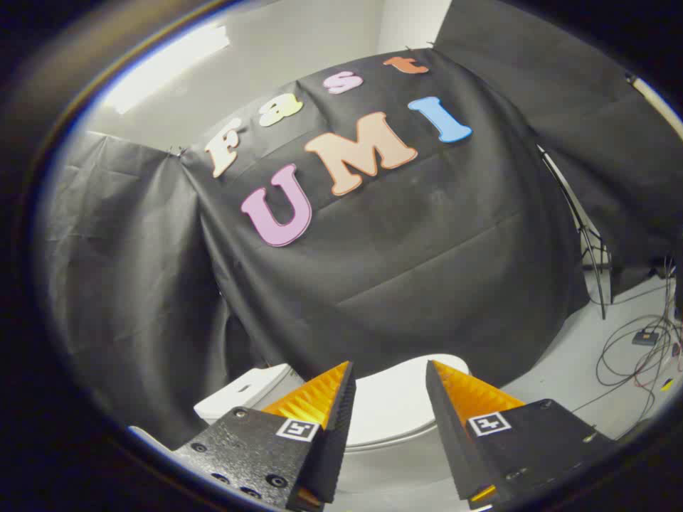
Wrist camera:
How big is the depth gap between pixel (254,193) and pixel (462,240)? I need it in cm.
Looks like 22.2 centimetres.
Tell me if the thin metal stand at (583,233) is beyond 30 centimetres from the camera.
Yes
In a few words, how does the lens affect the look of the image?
Fisheye distortion with dark, rounded edges
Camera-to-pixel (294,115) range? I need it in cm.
92.3 centimetres or so.
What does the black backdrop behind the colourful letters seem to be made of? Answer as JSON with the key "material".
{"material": "fabric"}
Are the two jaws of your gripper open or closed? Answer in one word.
Open
